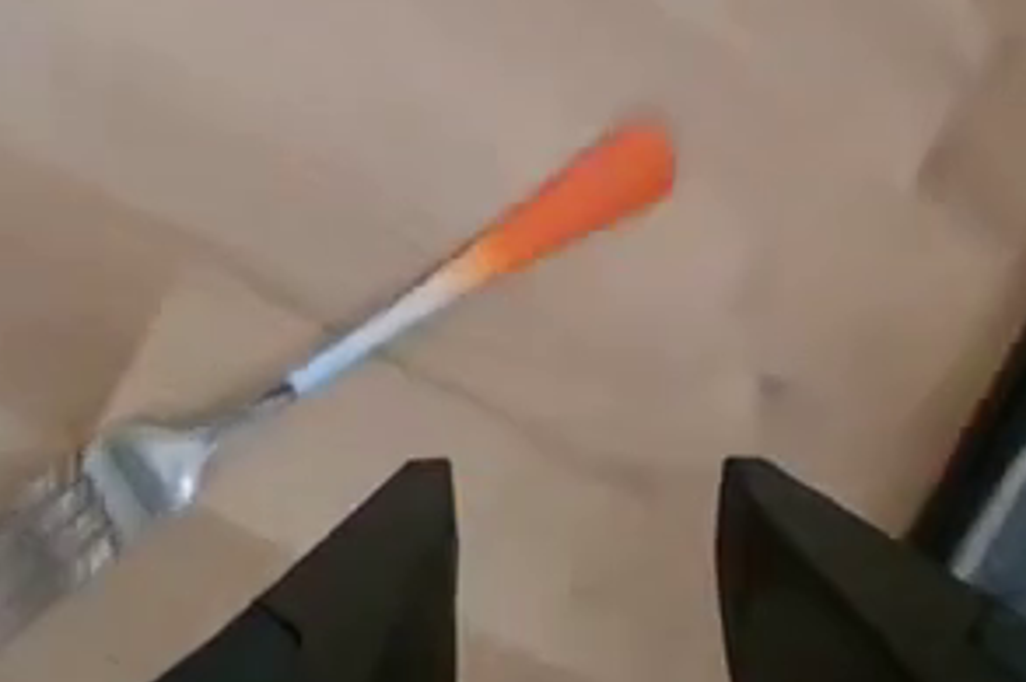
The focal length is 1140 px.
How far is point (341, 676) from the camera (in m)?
0.064
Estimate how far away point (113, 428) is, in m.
0.228
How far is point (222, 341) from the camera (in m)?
0.230
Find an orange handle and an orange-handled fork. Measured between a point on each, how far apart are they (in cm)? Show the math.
Orange handle: pixel (618, 176), depth: about 24.5 cm
Orange-handled fork: pixel (96, 501), depth: about 22.9 cm
Gap in the image plane: about 12.7 cm
Depth gap = 24.5 - 22.9 = 1.6 cm
Distance = sqrt(gap in the image plane^2 + depth gap^2) = sqrt(12.7^2 + 1.6^2) = 12.8 cm
